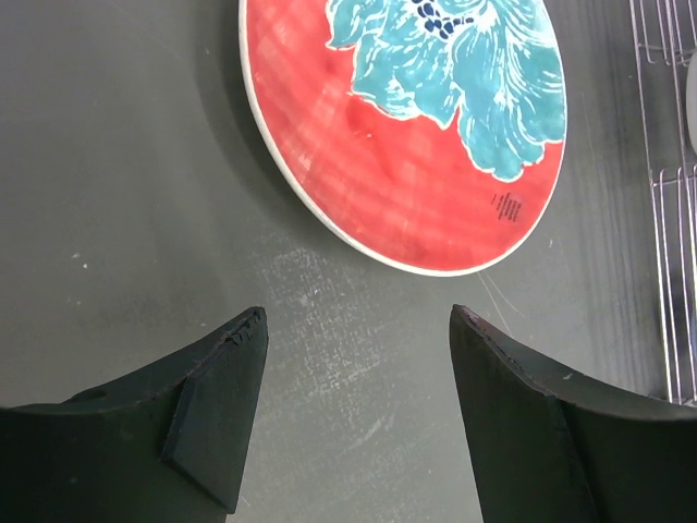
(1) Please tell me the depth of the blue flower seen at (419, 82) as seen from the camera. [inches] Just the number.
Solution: 9.6
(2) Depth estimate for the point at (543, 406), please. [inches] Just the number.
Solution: 2.9
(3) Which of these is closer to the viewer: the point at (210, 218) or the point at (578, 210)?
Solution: point at (210, 218)
